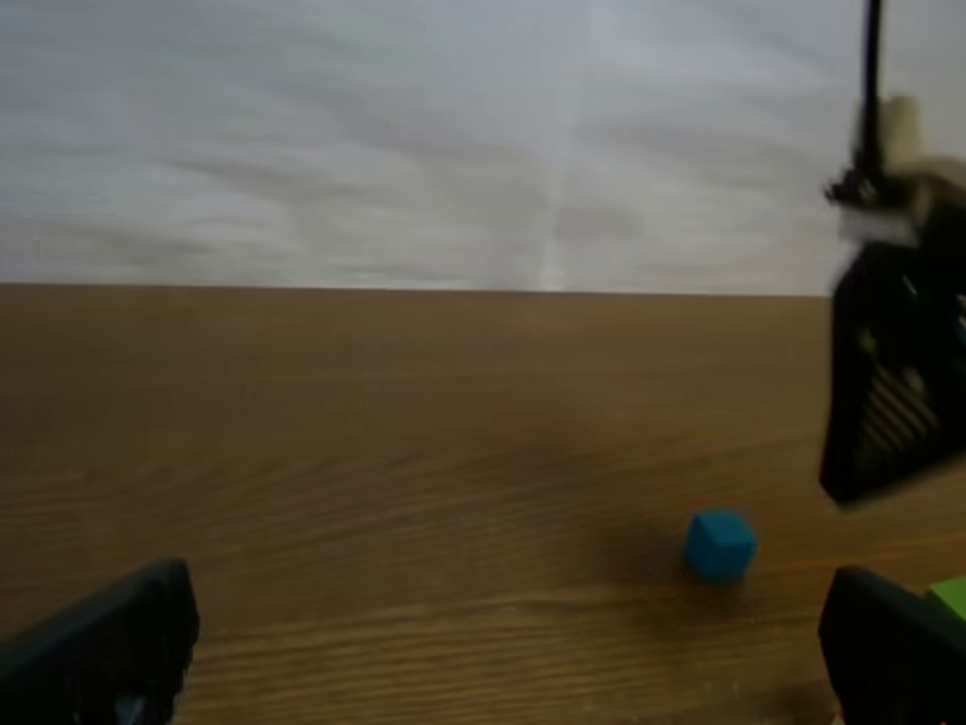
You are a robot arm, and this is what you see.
Compared with the fingertips, the small blue cube sits off to the side by 105 millimetres right.
